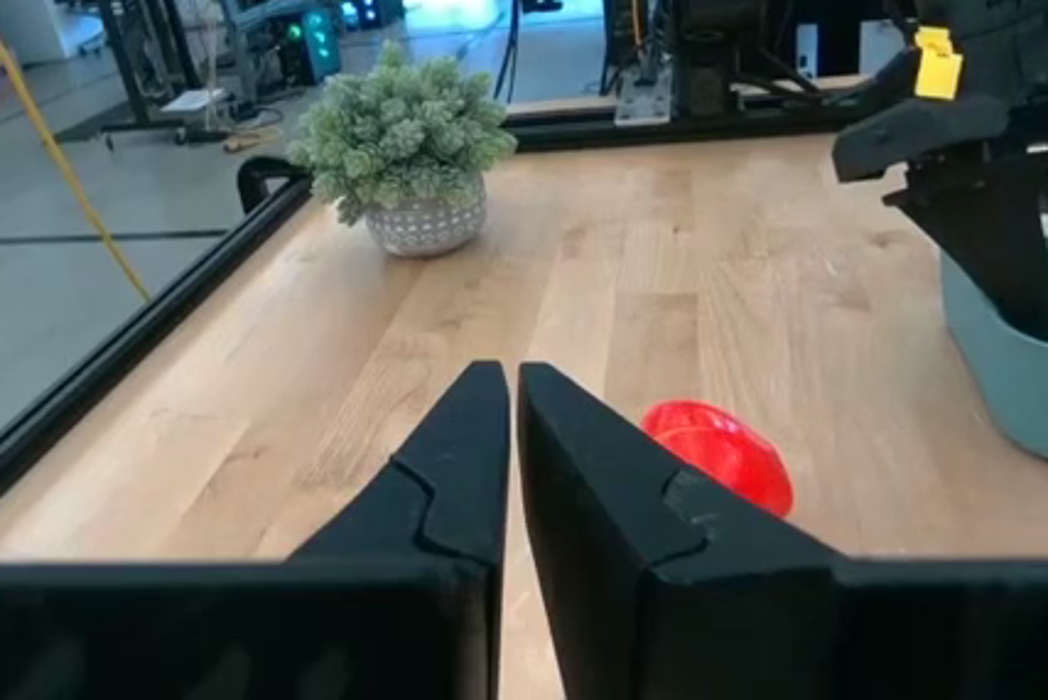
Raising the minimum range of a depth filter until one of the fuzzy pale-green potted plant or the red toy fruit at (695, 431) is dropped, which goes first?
the red toy fruit
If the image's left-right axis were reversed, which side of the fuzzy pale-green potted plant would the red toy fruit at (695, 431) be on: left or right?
left
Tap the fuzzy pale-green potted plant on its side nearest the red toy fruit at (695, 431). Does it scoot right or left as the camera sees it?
left
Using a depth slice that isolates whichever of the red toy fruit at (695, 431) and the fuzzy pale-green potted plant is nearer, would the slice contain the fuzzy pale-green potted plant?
no
